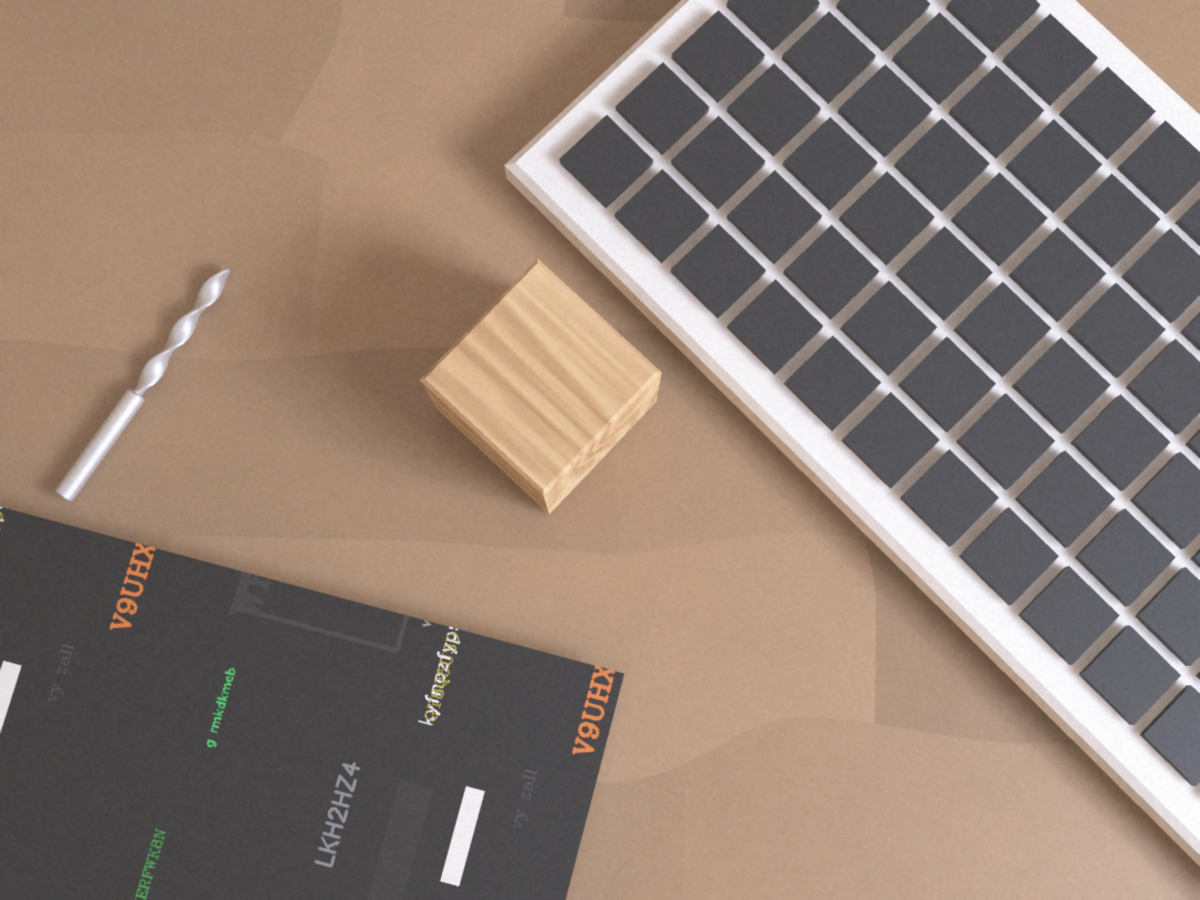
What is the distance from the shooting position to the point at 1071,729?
0.36 meters

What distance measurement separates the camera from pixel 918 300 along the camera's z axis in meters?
0.37

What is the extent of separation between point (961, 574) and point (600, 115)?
13.9 cm

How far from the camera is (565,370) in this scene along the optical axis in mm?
345

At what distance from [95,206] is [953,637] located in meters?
0.24

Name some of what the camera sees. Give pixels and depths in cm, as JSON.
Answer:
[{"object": "cube", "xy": [543, 385], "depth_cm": 34.5}]

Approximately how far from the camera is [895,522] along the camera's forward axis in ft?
1.19

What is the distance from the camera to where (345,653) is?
364 mm

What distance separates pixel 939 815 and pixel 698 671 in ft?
0.21

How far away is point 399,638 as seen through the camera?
1.194ft

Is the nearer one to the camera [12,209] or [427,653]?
[427,653]

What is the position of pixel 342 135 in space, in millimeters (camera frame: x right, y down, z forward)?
(-65, -79, 393)

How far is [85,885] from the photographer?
0.36 metres

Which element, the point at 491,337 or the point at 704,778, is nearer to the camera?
the point at 491,337

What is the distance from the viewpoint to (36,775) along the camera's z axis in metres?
0.36

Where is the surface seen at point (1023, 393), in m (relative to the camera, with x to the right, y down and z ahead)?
(0.099, -0.013, 0.366)

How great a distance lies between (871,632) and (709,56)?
144 mm
